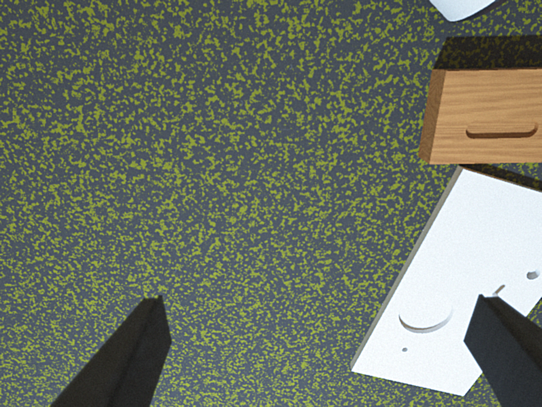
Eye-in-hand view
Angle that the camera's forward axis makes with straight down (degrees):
24°
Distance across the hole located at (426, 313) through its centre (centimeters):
4.7 cm
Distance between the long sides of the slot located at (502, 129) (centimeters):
1.2 cm
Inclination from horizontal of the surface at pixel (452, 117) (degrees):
0°
